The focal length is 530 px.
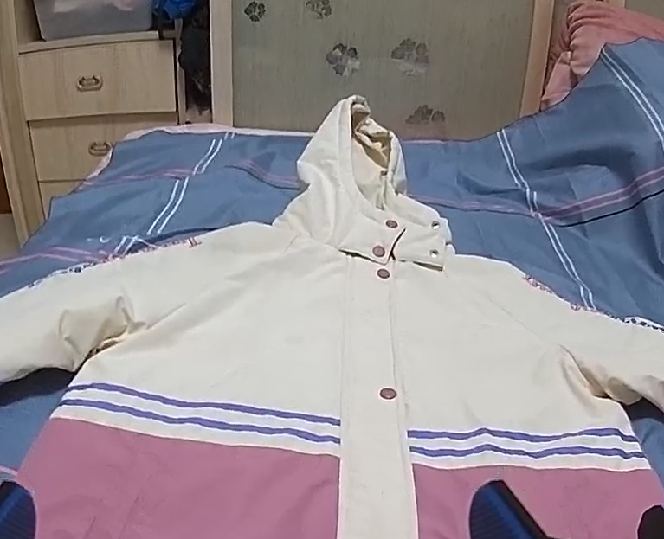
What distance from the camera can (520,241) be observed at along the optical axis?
80.9 centimetres

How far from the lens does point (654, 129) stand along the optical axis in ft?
2.544

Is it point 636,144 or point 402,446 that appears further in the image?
point 636,144

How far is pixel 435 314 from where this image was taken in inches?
22.29

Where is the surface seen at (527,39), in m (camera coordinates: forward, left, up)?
(1.197, -0.506, 0.585)

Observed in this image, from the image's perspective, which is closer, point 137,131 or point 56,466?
point 56,466

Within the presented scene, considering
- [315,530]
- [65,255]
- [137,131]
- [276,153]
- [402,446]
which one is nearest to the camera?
[315,530]

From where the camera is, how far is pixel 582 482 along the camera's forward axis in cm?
38.4

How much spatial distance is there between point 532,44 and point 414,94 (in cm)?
34.7

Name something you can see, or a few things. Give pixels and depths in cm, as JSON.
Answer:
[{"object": "jacket", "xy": [250, 459], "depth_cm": 36.8}]

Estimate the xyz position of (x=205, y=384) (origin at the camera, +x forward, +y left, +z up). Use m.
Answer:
(0.435, 0.106, -0.097)

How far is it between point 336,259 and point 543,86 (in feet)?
3.171

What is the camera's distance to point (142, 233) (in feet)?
2.313

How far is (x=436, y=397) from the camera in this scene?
1.506 feet

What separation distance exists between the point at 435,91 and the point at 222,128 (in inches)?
20.71

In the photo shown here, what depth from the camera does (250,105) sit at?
124.2 centimetres

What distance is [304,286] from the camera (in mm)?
577

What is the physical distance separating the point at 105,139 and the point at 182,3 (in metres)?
0.431
